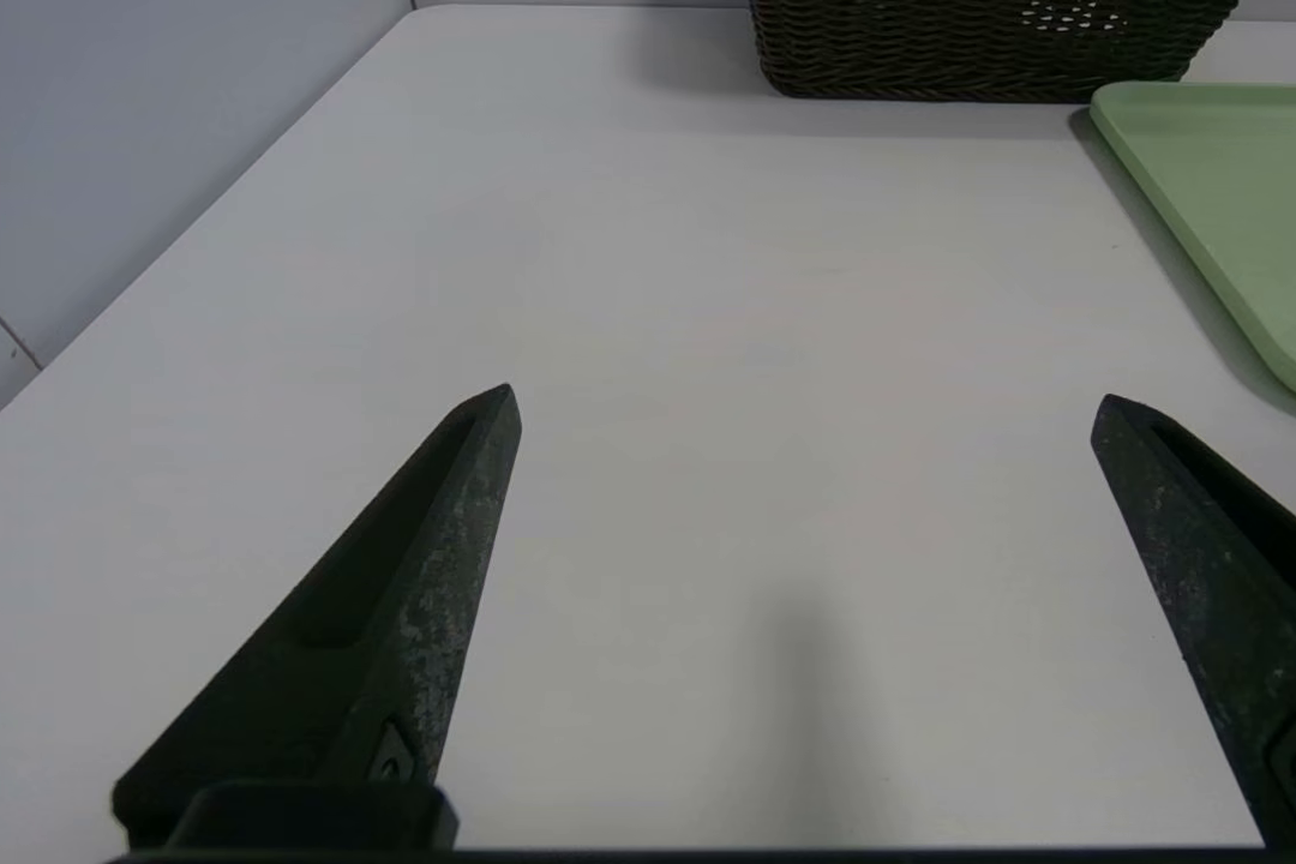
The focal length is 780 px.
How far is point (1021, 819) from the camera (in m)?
0.166
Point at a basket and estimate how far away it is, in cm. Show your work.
Location: (849, 49)
Endpoints: (757, 51), (1197, 51)
Size in the image = 1197 - 757 = 440 px
Real size ≈ 23.5 cm
Depth = focal length × real size / size in the image = 780 × 23.5 / 440 = 41.7 cm
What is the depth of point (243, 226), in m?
0.339
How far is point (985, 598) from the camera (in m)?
0.205
